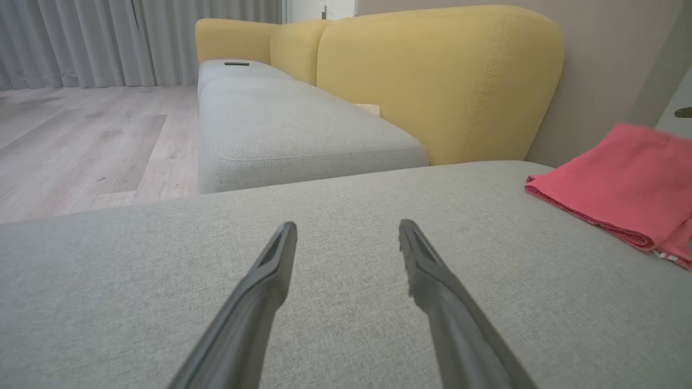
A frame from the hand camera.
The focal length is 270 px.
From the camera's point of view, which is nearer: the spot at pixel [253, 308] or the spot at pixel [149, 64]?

the spot at pixel [253, 308]

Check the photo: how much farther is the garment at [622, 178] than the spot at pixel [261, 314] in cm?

27.1cm

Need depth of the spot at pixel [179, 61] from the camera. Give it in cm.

292.1cm

